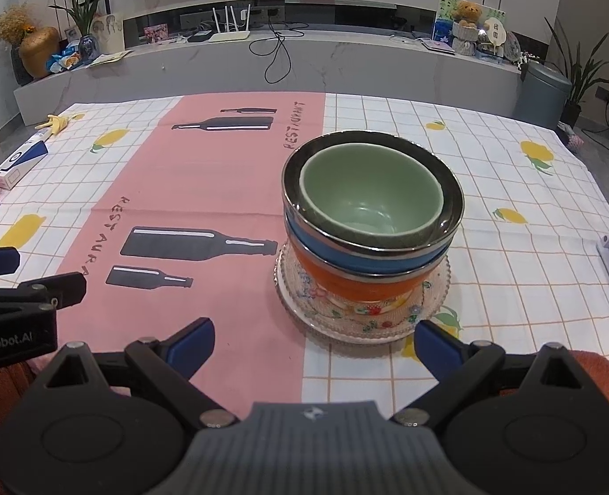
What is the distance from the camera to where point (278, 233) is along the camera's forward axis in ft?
1.122

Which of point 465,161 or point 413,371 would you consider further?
point 465,161

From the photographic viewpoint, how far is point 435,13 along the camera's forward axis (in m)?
1.307

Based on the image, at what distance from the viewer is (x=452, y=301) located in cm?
28.6

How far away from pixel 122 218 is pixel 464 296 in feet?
1.275

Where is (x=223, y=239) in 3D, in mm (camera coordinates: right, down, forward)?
(-84, -8, 337)

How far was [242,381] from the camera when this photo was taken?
0.239 meters

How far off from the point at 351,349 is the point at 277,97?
0.490 metres

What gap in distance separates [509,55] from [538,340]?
1.733 meters

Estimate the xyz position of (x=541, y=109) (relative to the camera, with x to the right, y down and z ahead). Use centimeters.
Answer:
(110.4, -64.8, 116.0)

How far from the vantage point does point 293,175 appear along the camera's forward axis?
222 millimetres

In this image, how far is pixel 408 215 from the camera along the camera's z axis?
0.228 m

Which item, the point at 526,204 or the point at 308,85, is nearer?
the point at 526,204

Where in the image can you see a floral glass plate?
[365,322]

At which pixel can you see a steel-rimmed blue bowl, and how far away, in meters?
(343, 251), 0.193 meters

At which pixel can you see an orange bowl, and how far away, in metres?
(348, 287), 0.218 metres

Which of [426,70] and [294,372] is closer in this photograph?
[294,372]

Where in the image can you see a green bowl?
[370, 194]

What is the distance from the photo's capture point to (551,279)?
0.298m

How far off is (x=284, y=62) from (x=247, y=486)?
5.264 feet

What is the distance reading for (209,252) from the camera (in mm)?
326
